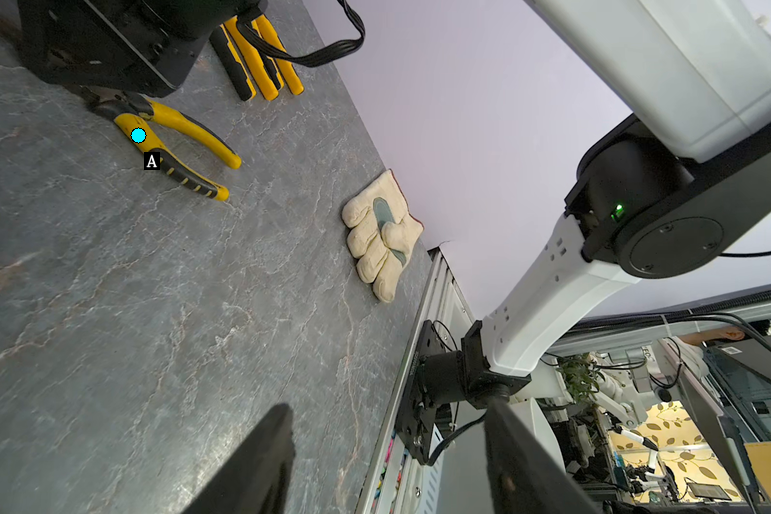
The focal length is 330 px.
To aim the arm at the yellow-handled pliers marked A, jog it 17 cm left and 4 cm up.
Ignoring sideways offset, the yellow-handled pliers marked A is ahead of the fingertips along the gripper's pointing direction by 18 cm.
